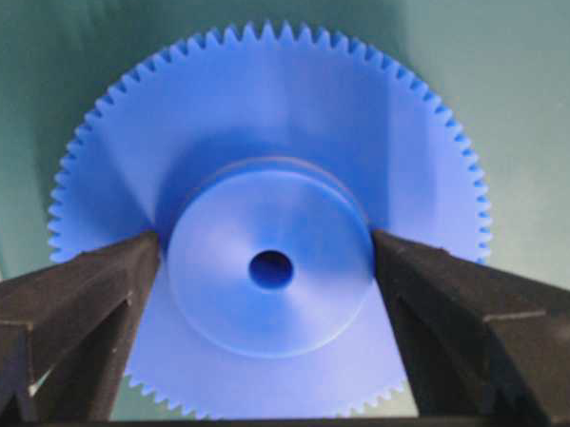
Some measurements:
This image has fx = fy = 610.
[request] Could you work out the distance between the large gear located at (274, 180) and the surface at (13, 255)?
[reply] 92 millimetres
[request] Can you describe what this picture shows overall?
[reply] A blue toothed gear with a raised round hub is seen from above against a dull greenish surface. Two dark gripper fingers reach in from the left and right, one on each side of the hub.
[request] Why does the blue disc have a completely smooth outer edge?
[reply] Its outer edge isn't smooth; it has small teeth all along it.
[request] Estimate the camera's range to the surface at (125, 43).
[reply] 170 millimetres
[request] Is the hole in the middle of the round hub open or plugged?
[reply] The hole in the middle of the hub looks open.
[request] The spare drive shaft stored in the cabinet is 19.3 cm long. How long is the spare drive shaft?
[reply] The spare drive shaft is 19.3 cm long.
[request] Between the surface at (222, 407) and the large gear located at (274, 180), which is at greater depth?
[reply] the surface at (222, 407)
